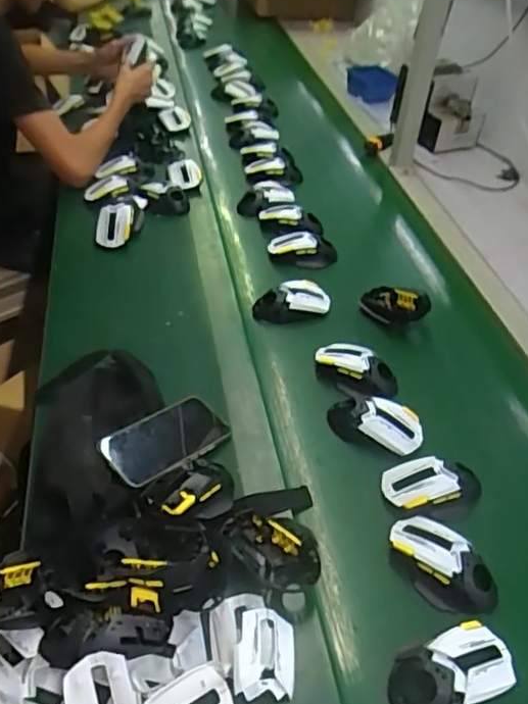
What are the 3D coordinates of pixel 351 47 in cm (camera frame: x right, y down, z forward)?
(23.7, -82.6, 172.1)

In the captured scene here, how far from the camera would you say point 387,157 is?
1.352 m

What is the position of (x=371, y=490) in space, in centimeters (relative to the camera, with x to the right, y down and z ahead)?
(12.4, 16.1, 72.9)

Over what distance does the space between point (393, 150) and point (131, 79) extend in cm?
55.1

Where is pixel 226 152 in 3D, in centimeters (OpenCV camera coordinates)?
(-8.2, -42.9, 135.0)

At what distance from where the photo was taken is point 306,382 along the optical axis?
865 millimetres

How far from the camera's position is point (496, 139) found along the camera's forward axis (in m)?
1.404

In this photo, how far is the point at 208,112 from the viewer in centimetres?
147.2

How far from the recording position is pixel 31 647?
1.866ft

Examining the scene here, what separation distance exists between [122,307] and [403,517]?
540mm

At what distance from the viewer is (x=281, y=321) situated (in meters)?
0.947

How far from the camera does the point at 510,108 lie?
52.64 inches

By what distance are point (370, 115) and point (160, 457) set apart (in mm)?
1186

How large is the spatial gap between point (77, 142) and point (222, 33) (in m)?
0.913

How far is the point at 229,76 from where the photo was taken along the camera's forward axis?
1.592 meters

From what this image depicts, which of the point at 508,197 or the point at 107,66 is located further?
the point at 107,66

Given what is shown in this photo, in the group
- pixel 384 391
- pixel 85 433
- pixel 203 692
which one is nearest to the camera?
pixel 203 692

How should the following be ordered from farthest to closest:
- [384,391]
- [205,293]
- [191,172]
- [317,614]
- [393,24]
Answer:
[393,24]
[191,172]
[205,293]
[384,391]
[317,614]

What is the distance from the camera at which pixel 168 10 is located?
2145 mm

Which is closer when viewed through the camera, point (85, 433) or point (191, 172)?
point (85, 433)

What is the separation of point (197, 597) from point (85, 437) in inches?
8.86

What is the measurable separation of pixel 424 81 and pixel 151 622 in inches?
42.51

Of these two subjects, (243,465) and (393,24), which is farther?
(393,24)
